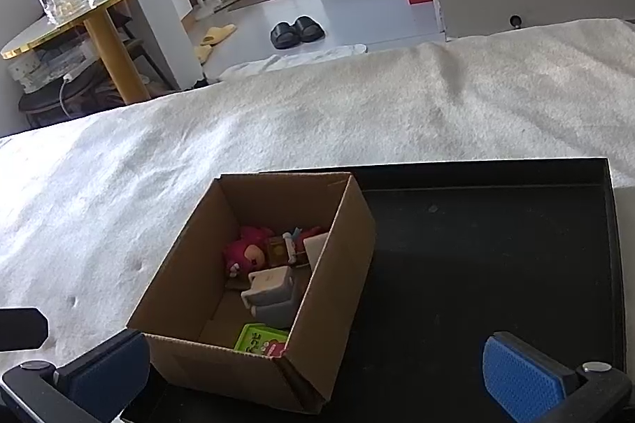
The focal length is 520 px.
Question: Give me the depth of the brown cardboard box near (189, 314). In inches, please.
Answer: 19.0 in

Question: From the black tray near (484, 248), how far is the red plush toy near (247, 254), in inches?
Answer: 9.1 in

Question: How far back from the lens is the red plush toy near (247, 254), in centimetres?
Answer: 51.7 cm

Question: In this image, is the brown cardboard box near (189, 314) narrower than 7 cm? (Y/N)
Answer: N

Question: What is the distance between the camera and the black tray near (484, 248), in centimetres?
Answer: 48.0 cm

